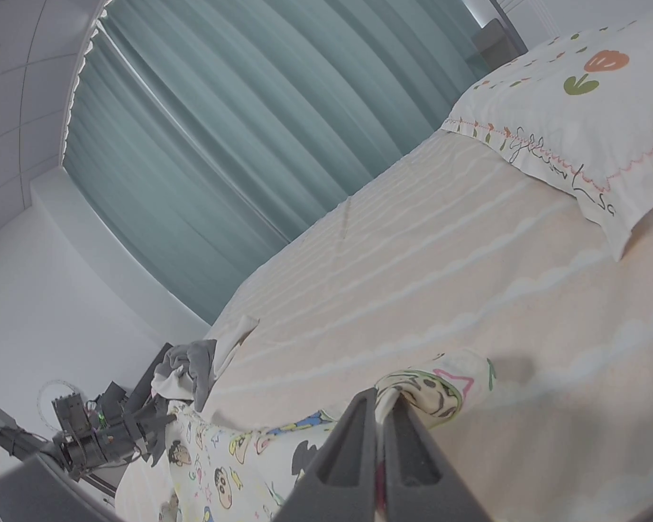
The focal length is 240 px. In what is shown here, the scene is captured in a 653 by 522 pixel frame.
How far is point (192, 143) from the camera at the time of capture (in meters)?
1.45

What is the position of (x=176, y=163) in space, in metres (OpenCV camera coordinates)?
(-1.069, -0.670, 1.559)

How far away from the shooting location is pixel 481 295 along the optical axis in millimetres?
185

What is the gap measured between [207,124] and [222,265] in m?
1.06

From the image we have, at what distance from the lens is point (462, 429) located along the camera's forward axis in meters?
0.12

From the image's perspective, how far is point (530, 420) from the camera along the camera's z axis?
91 mm

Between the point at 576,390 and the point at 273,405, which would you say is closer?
the point at 576,390

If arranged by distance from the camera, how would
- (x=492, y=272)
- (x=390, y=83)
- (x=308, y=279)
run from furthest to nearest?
(x=390, y=83)
(x=308, y=279)
(x=492, y=272)

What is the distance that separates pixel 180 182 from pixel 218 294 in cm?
102.6

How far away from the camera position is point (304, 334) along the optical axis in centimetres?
40.4

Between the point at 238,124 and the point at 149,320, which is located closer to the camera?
the point at 238,124

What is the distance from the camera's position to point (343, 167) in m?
1.32

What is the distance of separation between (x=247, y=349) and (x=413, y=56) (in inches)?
55.41

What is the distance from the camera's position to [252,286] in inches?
48.44

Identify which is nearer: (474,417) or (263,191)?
(474,417)

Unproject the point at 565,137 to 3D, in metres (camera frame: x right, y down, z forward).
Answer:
(0.200, -0.111, 0.134)

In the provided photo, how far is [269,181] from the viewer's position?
1.48m

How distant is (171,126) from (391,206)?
1664 millimetres

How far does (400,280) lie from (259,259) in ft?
5.36

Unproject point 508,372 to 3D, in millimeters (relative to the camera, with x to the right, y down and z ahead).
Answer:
(115, 74, 122)

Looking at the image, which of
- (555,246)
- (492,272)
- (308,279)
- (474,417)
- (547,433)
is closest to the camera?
(547,433)

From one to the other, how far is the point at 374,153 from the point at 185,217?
1.48 metres

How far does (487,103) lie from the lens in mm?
359
